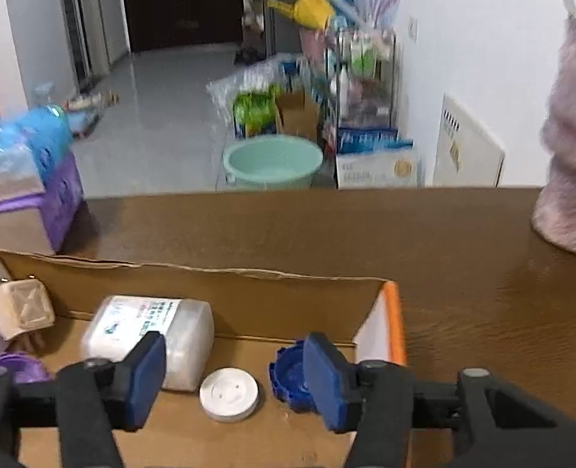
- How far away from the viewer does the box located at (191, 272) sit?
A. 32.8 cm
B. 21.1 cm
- A
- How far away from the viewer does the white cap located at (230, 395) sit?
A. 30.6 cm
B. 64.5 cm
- A
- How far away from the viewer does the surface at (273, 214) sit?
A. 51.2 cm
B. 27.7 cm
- A
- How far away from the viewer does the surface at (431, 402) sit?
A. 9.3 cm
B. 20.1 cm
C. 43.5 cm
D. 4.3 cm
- A
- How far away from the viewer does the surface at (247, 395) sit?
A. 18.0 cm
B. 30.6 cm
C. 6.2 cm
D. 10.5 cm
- B
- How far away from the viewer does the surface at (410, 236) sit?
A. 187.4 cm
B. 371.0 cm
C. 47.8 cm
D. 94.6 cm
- C
